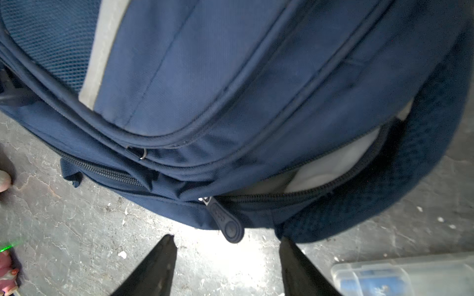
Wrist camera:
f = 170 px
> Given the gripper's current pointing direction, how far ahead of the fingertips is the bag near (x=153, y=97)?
It's 0.023 m.
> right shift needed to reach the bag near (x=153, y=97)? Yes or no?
No
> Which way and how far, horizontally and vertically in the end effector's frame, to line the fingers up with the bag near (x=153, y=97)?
You'd move 0.036 m to the left and 0.071 m up.
